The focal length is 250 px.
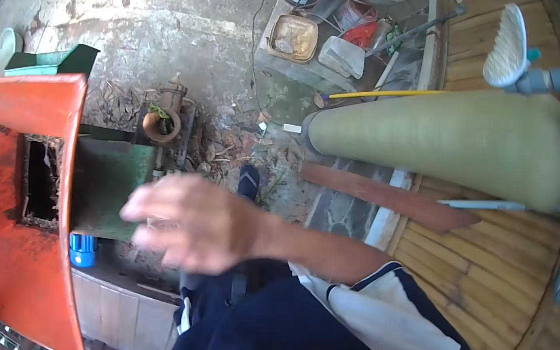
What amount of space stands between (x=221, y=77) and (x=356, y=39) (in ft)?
2.679

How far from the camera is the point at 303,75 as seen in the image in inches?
52.80

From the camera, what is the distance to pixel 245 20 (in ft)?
4.242

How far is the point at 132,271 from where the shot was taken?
48.21 inches

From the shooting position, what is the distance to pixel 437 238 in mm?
669

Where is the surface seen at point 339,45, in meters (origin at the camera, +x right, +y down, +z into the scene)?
(0.319, -0.658, 1.106)

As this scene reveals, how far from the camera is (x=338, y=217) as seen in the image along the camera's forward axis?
1.220 m

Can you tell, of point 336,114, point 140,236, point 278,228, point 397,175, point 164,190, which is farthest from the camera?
point 336,114

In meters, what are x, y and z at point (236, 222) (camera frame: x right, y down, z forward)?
(-0.045, 0.049, 0.250)

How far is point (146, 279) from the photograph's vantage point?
4.187 ft

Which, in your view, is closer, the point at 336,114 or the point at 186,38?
the point at 336,114

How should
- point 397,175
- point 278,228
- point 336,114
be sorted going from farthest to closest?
point 336,114 > point 397,175 > point 278,228

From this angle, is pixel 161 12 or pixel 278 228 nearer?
pixel 278 228

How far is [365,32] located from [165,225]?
1.438 metres

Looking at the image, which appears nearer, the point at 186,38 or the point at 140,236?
the point at 140,236

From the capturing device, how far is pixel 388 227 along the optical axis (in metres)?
0.864

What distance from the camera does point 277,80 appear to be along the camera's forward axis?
140.0 cm

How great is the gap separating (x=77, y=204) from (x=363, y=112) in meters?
0.842

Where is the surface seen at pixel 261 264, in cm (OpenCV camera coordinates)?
(-3.5, 17.4, 45.9)

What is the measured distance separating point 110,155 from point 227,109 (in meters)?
1.003

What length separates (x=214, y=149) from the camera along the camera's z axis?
4.273 feet

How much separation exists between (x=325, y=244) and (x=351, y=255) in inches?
1.91

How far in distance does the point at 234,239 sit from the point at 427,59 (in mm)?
1156
